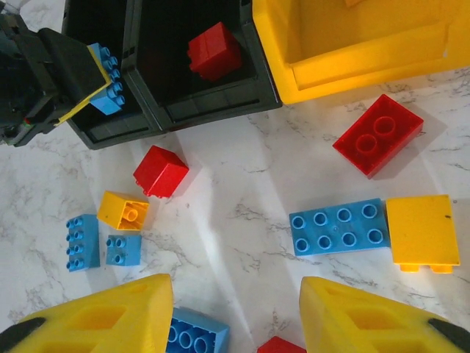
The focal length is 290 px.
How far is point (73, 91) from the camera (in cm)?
22.3
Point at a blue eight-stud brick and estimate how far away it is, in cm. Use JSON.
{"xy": [337, 227], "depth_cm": 19.7}
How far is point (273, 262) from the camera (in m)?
0.235
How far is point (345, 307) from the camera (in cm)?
6.9
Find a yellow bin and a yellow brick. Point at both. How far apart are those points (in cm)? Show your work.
Yellow bin: at (352, 51), depth ≈ 18.7 cm
Yellow brick: at (418, 231), depth ≈ 16.2 cm
Gap in the image plane ≈ 11.6 cm
Depth gap = 18.7 - 16.2 = 2.5 cm
Distance = √(gap in the image plane² + depth gap²) = √(11.6² + 2.5²) = 11.9 cm
